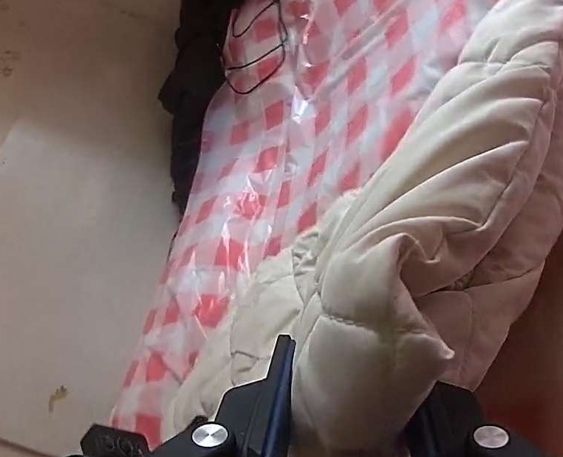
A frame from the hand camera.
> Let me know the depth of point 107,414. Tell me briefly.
The distance between the lens and point 107,414 is 0.975 metres.
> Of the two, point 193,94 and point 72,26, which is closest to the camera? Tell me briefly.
Checking point 193,94 against point 72,26, the one with less depth is point 193,94.
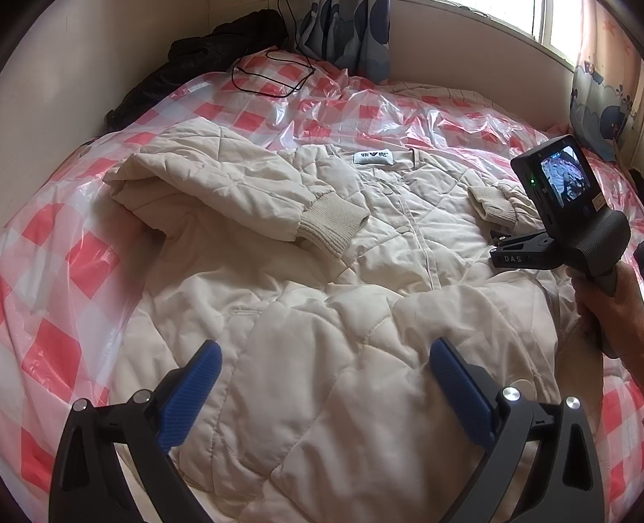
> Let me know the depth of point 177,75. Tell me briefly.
The distance between the lens and point 177,75 is 0.430 metres.
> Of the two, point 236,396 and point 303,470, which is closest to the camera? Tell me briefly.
Checking point 236,396 against point 303,470, the one with less depth is point 303,470.
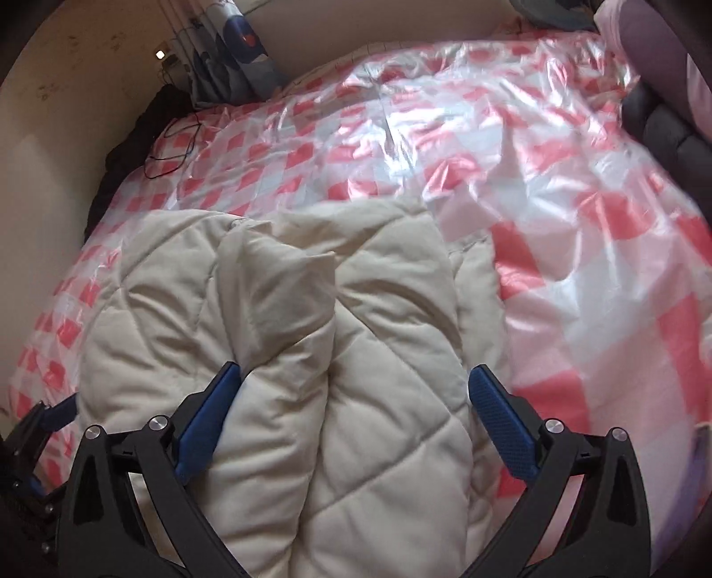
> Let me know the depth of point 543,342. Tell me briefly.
The distance between the lens and point 543,342 is 0.117 metres.
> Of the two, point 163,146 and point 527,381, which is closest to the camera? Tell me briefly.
Checking point 163,146 against point 527,381, the one with less depth is point 527,381.
